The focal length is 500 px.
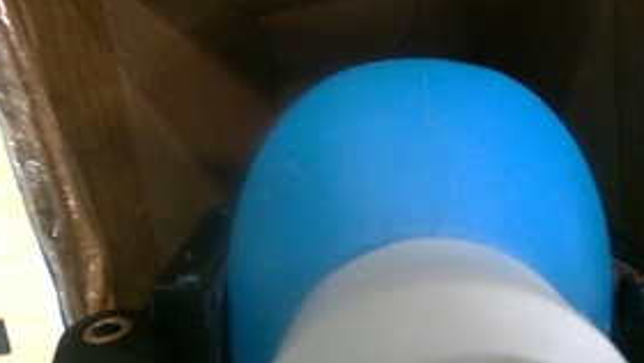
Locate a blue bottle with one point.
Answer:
(424, 210)

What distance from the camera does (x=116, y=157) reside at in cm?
9.0

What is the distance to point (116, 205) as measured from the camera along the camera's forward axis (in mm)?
87

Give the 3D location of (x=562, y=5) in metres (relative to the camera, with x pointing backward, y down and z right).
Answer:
(-0.112, -0.040, 0.055)

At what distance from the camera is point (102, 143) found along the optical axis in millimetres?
87

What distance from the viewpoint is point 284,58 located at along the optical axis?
22.5cm

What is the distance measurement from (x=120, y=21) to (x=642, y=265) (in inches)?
3.95

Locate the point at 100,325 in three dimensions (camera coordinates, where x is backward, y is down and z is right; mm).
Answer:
(-70, 20, -31)

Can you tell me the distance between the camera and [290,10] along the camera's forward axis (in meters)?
0.217

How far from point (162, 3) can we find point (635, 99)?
0.335 ft

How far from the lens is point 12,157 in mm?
72

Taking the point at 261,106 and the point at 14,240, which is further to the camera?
the point at 14,240

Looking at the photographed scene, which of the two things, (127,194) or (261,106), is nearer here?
(127,194)

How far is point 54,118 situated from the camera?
7.6 cm

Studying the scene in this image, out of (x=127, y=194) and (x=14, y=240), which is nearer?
(x=127, y=194)

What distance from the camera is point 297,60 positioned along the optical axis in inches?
8.86

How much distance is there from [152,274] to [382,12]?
170 mm

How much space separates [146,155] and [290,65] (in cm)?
13.4
